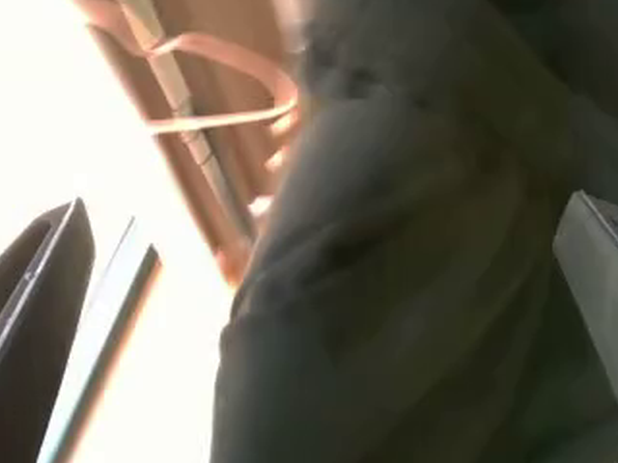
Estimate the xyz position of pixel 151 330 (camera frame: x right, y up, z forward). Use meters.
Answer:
(-0.390, -0.244, 1.520)

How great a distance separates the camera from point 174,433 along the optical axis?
135.5cm

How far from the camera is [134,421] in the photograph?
1.388 m

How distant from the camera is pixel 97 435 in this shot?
1.387 m

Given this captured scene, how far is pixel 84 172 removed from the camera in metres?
1.459

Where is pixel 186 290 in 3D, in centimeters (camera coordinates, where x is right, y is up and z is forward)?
(-31.4, -14.8, 157.0)

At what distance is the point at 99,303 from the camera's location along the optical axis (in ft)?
5.207

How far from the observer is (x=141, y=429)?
4.514 ft

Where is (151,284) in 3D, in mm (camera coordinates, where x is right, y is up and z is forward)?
(-411, -137, 1603)

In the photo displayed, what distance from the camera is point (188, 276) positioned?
1583 millimetres

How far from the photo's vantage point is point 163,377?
1440 mm

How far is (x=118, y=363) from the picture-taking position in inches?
58.39
